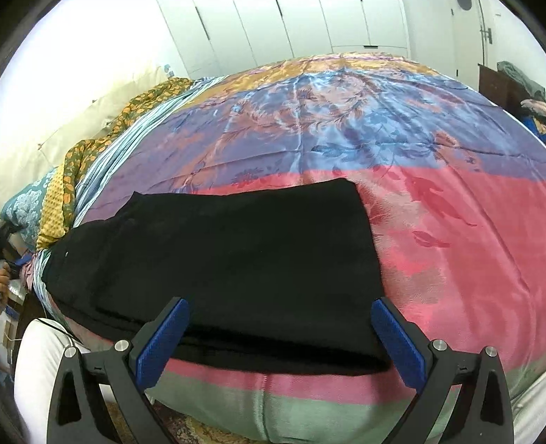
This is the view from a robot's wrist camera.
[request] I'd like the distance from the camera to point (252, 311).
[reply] 14cm
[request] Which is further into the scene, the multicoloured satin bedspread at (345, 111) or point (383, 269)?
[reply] the multicoloured satin bedspread at (345, 111)
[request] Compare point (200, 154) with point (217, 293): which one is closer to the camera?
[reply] point (217, 293)
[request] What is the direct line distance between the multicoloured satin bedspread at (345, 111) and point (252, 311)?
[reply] 40cm
